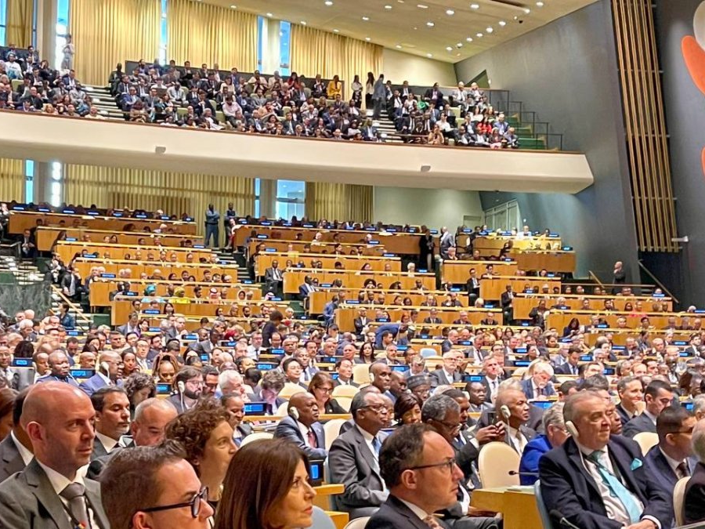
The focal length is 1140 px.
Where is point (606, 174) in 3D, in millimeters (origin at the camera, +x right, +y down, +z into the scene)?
(5310, -1883, 23698)

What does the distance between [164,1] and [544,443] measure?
24.4m

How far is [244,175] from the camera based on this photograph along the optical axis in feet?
79.0

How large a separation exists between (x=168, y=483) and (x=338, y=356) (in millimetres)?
11448

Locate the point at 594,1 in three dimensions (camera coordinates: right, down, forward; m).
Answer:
(5.02, -5.47, 23.55)

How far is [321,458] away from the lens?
5.93 m

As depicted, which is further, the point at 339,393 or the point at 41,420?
the point at 339,393

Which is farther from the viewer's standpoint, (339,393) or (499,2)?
(499,2)

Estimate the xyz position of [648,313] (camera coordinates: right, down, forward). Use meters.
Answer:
(5.24, 0.88, 20.07)

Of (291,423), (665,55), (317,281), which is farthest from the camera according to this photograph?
(665,55)

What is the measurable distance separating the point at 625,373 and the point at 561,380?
1003mm

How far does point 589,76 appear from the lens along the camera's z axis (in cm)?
2407

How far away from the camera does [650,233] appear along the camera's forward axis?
23167mm

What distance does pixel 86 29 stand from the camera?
26.9 m

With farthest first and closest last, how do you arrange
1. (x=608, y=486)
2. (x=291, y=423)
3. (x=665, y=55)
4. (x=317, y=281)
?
(x=665, y=55) → (x=317, y=281) → (x=291, y=423) → (x=608, y=486)

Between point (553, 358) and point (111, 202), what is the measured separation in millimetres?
15197

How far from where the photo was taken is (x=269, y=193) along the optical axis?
2864cm

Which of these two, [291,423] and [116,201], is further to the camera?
[116,201]

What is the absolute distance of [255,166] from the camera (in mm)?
23143

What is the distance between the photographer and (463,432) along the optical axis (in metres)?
7.09

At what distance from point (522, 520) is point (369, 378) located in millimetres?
7254

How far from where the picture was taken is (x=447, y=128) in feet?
82.0

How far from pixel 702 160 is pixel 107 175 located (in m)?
13.4
